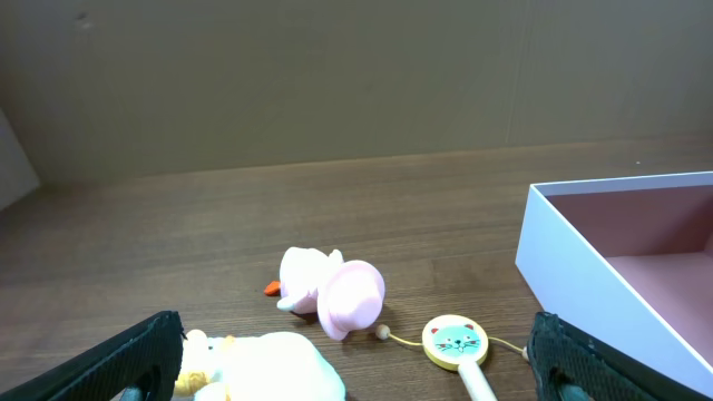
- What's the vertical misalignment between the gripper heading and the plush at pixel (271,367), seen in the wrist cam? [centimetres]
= down by 10.7
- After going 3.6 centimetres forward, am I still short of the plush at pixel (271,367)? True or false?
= True.
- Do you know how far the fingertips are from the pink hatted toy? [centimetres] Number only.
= 18.9
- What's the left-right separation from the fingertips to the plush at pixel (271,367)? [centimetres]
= left by 5.0
